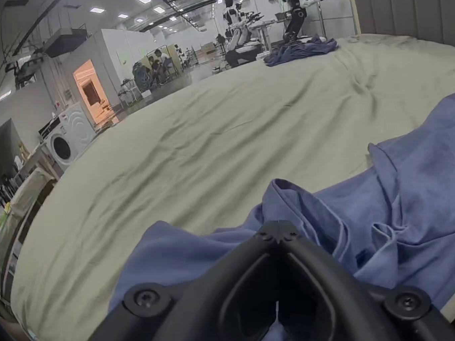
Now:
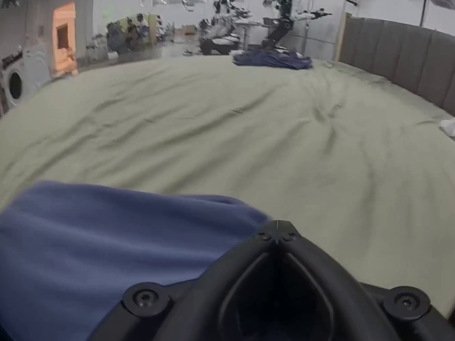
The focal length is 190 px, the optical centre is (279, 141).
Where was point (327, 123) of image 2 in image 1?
[368, 94]
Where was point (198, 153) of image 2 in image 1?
[269, 145]
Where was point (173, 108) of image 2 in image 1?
[233, 118]
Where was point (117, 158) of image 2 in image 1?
[201, 167]
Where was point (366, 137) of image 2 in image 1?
[405, 97]
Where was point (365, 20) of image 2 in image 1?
out of view
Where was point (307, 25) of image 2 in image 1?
[319, 7]
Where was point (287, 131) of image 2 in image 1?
[336, 110]
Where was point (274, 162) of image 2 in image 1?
[332, 136]
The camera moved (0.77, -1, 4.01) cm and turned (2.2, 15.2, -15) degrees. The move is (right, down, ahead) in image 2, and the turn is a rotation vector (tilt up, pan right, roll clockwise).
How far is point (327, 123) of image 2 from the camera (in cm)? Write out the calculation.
Match in image 1: (368, 94)
Lens distortion: too large to triangulate
Depth by eye: about 29.9 cm
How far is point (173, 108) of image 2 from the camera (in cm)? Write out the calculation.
Match in image 1: (233, 118)
Lens distortion: too large to triangulate
Depth by eye: about 25.1 cm
